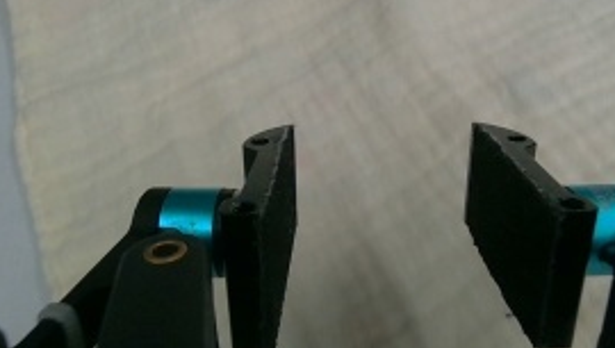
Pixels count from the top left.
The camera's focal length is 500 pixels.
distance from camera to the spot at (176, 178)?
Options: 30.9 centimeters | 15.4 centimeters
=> 15.4 centimeters
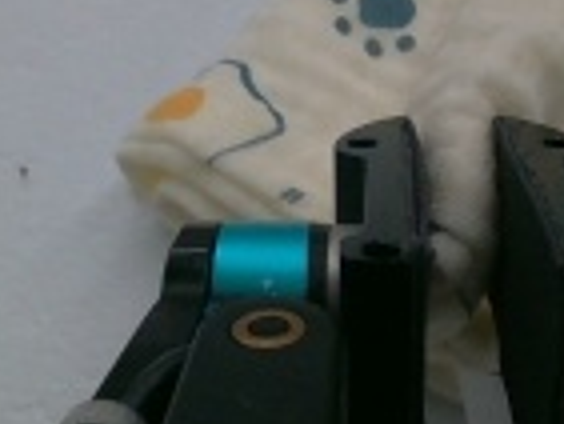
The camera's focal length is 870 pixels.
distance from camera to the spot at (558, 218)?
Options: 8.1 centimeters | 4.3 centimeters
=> 8.1 centimeters
